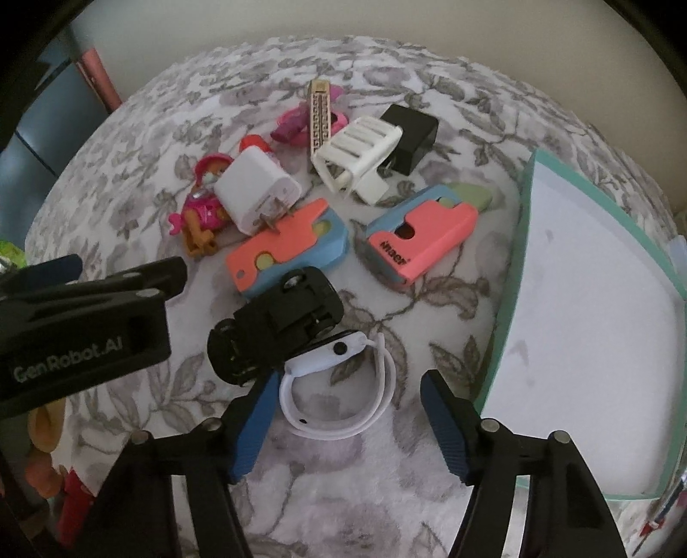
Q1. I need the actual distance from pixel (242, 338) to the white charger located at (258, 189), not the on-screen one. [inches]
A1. 3.1 in

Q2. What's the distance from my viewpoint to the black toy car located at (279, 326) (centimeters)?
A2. 11.8 cm

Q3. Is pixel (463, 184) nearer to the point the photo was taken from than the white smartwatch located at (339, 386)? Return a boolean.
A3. false

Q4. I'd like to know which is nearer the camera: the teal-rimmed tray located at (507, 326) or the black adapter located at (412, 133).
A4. the teal-rimmed tray

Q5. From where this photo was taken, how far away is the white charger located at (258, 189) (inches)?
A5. 5.0 in

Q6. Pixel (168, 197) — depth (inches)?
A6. 7.2 in

